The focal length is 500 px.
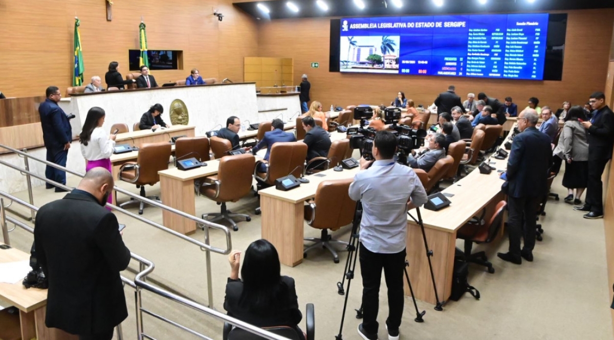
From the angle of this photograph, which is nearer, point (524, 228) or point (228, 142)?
point (524, 228)

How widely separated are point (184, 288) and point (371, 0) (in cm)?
1204

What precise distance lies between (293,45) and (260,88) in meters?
2.22

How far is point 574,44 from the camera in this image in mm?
12531

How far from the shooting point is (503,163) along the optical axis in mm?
6816

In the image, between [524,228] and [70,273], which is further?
[524,228]

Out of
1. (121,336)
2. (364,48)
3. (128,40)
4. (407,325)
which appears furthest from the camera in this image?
(364,48)

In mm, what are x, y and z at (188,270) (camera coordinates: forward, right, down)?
(4848, -1159, 981)

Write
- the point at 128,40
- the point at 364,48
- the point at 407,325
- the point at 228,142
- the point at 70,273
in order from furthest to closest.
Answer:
the point at 364,48
the point at 128,40
the point at 228,142
the point at 407,325
the point at 70,273

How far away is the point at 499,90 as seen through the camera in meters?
13.7

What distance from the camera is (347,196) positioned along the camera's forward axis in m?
4.87

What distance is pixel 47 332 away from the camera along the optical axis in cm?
286

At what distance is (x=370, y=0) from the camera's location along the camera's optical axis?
1447 cm

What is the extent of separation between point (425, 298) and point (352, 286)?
678 millimetres

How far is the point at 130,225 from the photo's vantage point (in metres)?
6.14

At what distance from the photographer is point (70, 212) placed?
2.42 meters

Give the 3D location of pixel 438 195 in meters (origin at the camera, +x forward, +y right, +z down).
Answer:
(4.71, 1.25, 0.24)

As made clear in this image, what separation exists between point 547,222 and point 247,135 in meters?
5.01

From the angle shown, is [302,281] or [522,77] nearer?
[302,281]

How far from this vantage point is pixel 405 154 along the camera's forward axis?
4.01 m

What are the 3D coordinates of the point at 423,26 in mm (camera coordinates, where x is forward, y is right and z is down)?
(14422, 3402, -4184)

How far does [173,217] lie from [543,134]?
162 inches

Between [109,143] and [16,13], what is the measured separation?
6881mm
